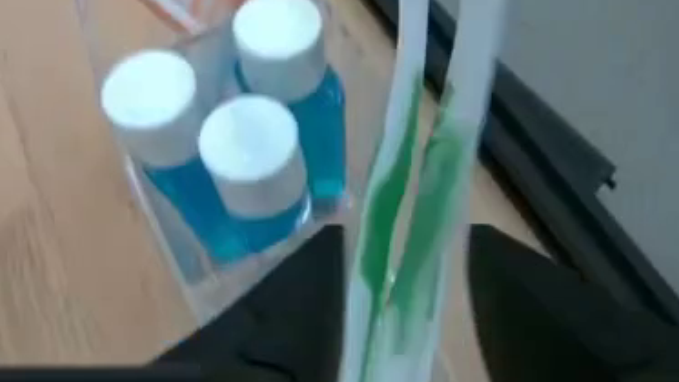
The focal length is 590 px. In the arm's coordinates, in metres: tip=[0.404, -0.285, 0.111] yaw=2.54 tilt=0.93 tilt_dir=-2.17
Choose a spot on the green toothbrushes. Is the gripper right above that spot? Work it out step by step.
Green toothbrushes: pixel (412, 90)
Where the gripper would land: (382, 366)
Error right in the picture: about 0.002 m
Error up in the picture: about 0.027 m
Picture right, in the arm's axes = (cos(yaw), sin(yaw)) = (cos(2.54), sin(2.54)) = (-0.824, 0.566)
Picture up, in the arm's axes = (-sin(yaw), cos(yaw)) = (-0.566, -0.824)
Move = error right * picture right + error up * picture up = 0.002 * (-0.824, 0.566) + 0.027 * (-0.566, -0.824) = (-0.017, -0.021) m
Goal = tip + move = (0.404, -0.285) + (-0.017, -0.021) = (0.387, -0.306) m
Length of the move = sqrt((-0.017)^2 + (-0.021)^2) = 0.027 m
Lined up (within 0.02 m)? 0.027 >= 0.02, so no
